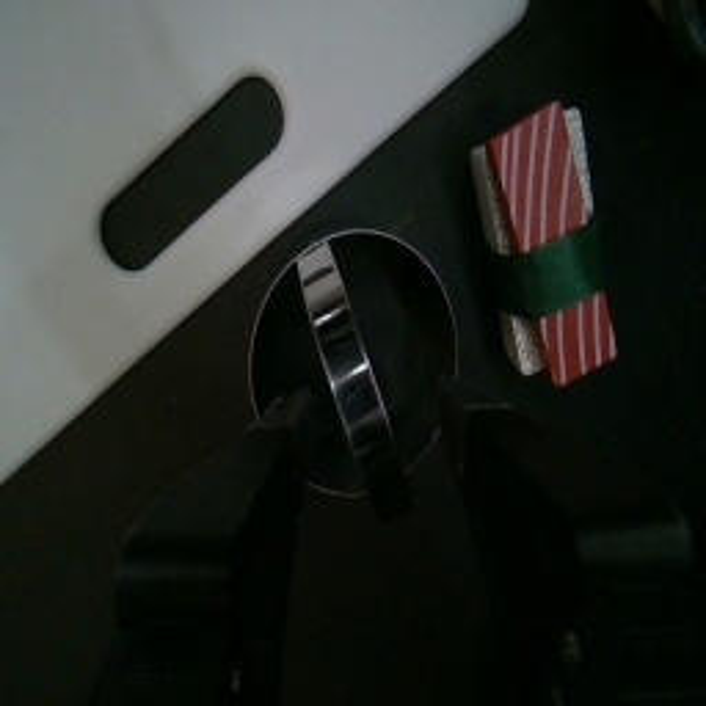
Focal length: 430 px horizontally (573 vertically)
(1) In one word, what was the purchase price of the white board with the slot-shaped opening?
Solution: Unknown
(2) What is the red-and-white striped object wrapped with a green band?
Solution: It appears to be a toy piece of sushi.
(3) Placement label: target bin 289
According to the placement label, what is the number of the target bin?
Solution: The target bin is number 289.
(4) Which object lies further away from the lens, point (666, 136) or the point seen at (550, 244)?
Solution: point (666, 136)
(5) So how far away from us is point (210, 166) in this picture, in cm? Leave out the unit.
Solution: 16.3
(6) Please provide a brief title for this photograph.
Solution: Gripper Above a Dark Tabletop
(7) What's the length of the vector from point (45, 464) to the point seen at (550, 244), in cm? Leave out the unit.
Solution: 20.9
